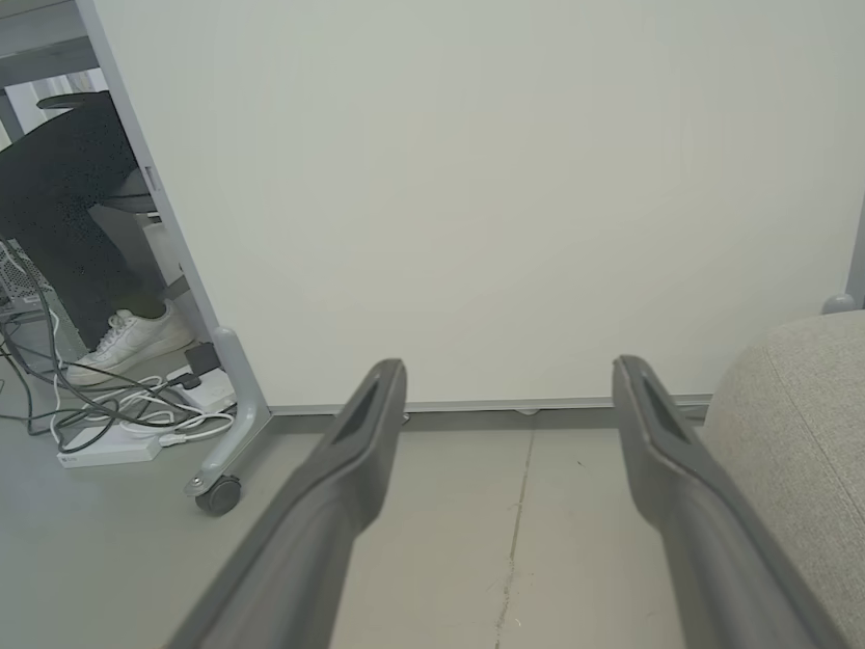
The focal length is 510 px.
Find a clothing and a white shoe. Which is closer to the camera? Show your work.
Clothing: at (61, 168), depth ≈ 105.5 cm
White shoe: at (140, 340), depth ≈ 122.0 cm
Comparison: 105.5 < 122.0
Closer to the camera: clothing
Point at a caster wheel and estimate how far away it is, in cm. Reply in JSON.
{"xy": [218, 501], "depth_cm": 73.4}
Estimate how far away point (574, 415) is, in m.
0.843
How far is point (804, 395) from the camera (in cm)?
34.7
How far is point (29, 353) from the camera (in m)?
1.119
